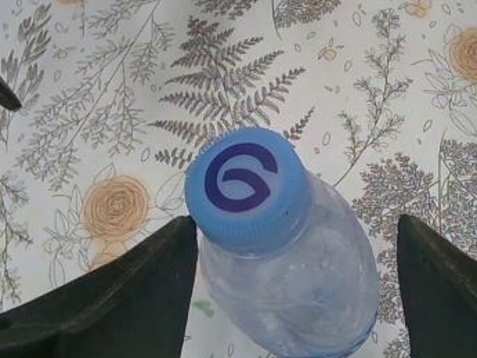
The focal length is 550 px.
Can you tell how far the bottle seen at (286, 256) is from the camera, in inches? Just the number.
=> 6.2
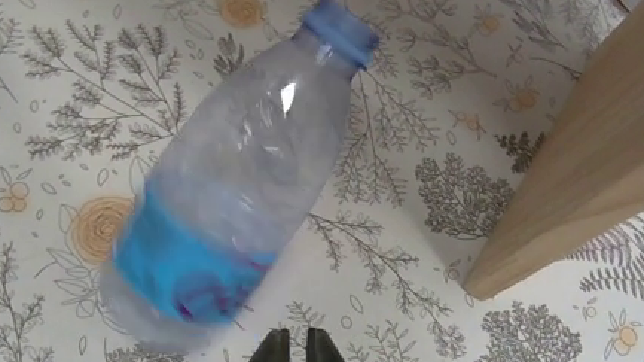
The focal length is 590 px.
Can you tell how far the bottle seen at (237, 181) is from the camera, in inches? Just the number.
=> 9.0
